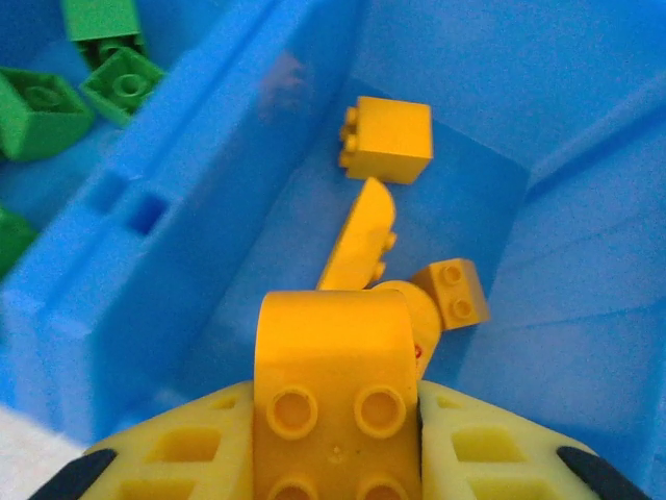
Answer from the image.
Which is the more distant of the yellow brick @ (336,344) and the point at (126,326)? the point at (126,326)
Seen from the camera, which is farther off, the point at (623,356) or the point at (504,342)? the point at (504,342)
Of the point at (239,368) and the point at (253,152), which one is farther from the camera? the point at (239,368)
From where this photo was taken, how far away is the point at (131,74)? ~20.4cm
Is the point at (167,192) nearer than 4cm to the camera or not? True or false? false
